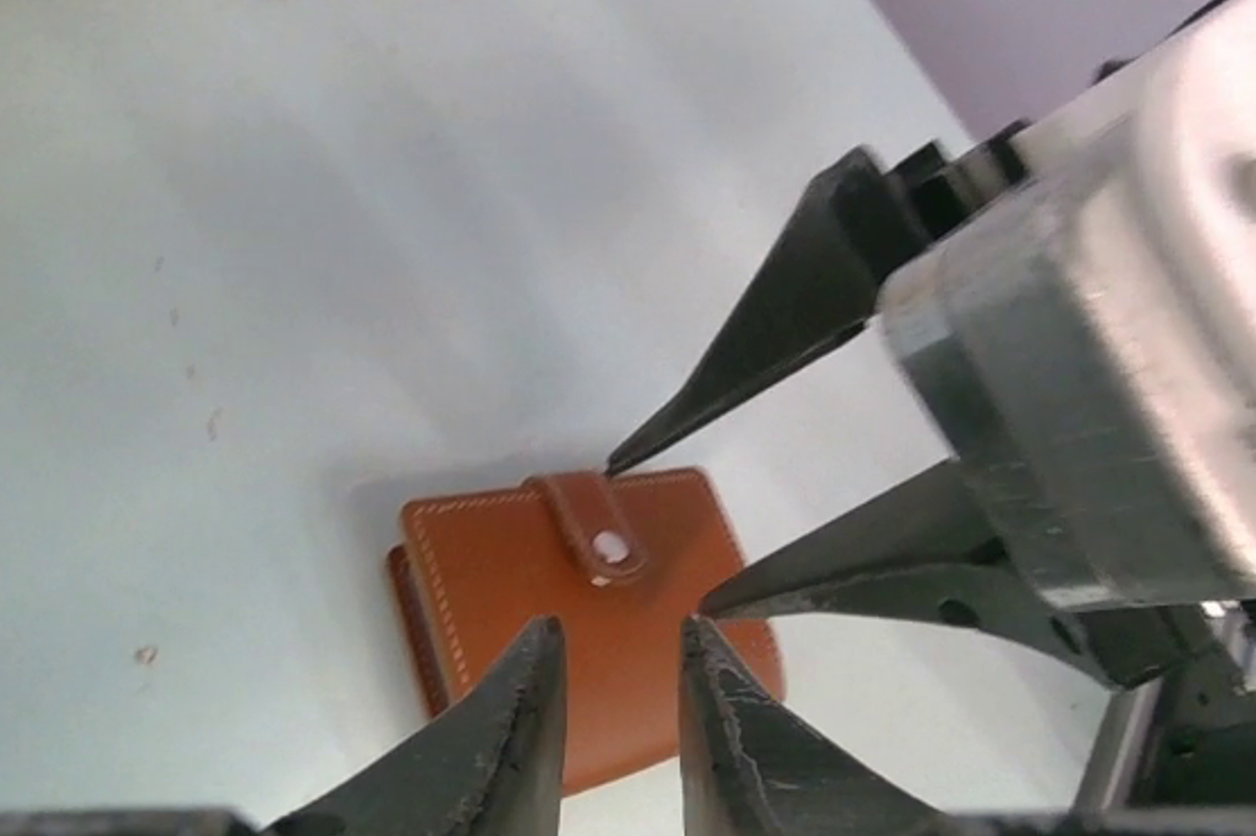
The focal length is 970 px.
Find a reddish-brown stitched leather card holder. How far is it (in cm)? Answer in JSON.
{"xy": [581, 547], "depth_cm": 25.2}
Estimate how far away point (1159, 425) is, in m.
0.080
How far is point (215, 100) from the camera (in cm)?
26.8
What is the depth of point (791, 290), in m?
0.169
